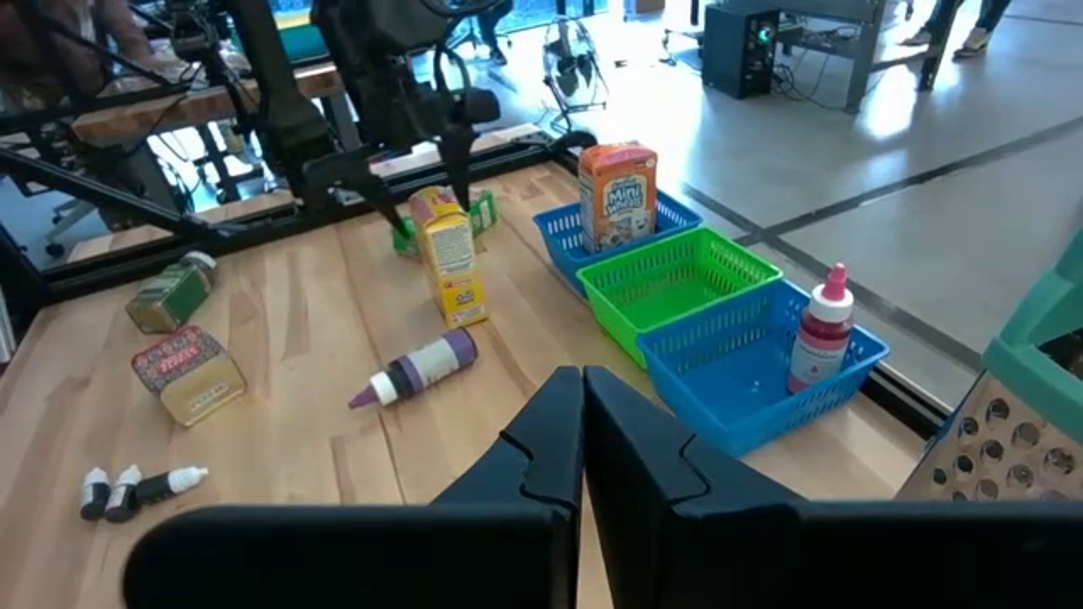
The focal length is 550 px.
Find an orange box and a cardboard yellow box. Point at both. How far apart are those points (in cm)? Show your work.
Orange box: pixel (618, 166), depth ≈ 55.4 cm
Cardboard yellow box: pixel (442, 220), depth ≈ 49.4 cm
Gap across the image ≈ 17.8 cm
Depth gap = 55.4 - 49.4 = 6.0 cm
Total distance = √(gap across the image² + depth gap²) = √(17.8² + 6.0²) = 18.8 cm
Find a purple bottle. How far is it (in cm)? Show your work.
Position in the image: (445, 356)
Edges: (349, 404), (473, 342)
Apparent size = √((473 - 349)² + (404 - 342)²) = 139 px
True size ≈ 11.8 cm
Depth = focal length · true size / apparent size = 550 · 11.8 / 139 = 46.7 cm
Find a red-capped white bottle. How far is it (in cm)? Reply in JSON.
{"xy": [821, 344], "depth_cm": 39.5}
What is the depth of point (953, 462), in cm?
24.1
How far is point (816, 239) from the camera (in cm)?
210.0
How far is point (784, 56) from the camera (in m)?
3.43
